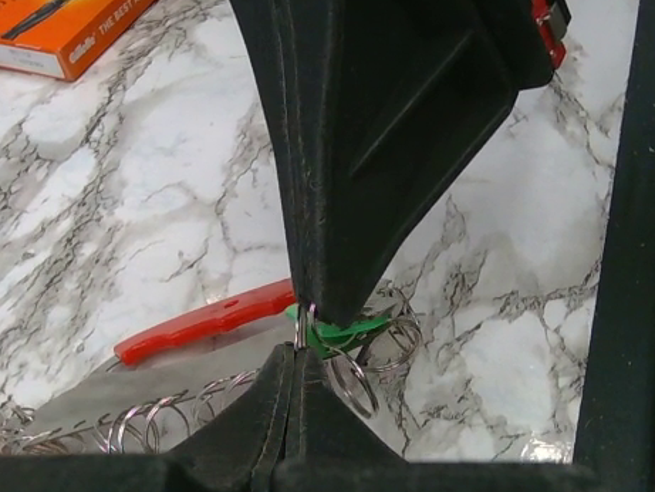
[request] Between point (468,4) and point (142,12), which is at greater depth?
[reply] point (142,12)
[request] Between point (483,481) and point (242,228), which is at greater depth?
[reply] point (242,228)
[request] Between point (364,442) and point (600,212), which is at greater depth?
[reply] point (600,212)
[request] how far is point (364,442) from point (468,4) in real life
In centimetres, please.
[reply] about 10.7 centimeters
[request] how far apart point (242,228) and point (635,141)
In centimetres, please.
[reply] about 24.1 centimeters
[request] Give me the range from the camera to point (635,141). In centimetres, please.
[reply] about 34.0 centimeters
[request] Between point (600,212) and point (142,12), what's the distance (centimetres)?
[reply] about 36.2 centimeters
